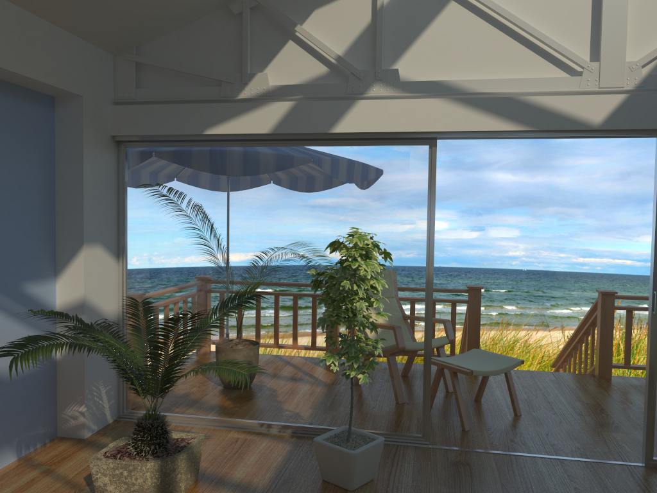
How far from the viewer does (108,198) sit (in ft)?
12.8

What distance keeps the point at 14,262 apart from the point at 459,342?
8099 mm

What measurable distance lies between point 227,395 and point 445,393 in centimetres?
189

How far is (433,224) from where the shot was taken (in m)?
3.62

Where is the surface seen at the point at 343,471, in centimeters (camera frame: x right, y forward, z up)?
(8, 304, -120)

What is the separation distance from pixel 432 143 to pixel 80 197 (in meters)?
2.26

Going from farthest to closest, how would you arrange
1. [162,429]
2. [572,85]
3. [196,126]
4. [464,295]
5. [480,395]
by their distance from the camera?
[464,295], [480,395], [196,126], [572,85], [162,429]

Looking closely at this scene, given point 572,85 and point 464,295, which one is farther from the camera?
point 464,295

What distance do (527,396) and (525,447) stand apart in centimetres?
115

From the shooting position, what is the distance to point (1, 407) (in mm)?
3240

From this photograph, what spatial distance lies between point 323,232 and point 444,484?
66.4 inches

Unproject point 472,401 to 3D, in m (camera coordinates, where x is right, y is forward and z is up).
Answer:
(1.16, 4.59, -1.25)

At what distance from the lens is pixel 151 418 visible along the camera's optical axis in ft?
9.71

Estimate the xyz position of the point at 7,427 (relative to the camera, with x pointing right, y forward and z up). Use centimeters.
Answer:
(-186, 329, -105)

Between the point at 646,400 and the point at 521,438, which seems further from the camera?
the point at 521,438

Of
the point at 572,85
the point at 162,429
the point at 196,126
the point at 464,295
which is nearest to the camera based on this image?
the point at 162,429

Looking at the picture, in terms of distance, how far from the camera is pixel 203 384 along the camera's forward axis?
13.1 ft

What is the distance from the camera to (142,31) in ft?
12.2

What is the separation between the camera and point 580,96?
3.33 m

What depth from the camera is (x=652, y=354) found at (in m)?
3.37

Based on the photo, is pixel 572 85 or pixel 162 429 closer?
pixel 162 429

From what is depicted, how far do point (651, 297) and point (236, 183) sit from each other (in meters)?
2.69

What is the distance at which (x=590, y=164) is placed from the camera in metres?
9.44
